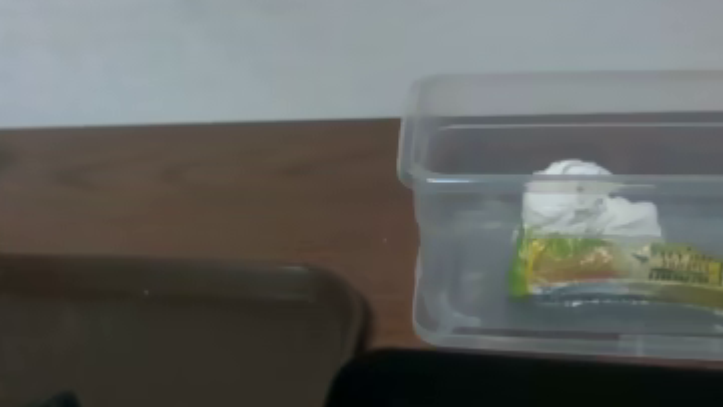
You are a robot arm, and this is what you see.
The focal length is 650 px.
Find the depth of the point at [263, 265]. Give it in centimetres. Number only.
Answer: 39.9
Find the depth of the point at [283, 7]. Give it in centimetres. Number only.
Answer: 57.9
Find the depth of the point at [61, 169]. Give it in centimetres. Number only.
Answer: 57.8
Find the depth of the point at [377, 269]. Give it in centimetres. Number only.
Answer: 41.3
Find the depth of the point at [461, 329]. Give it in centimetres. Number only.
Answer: 34.5
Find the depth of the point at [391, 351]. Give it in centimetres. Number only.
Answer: 28.8
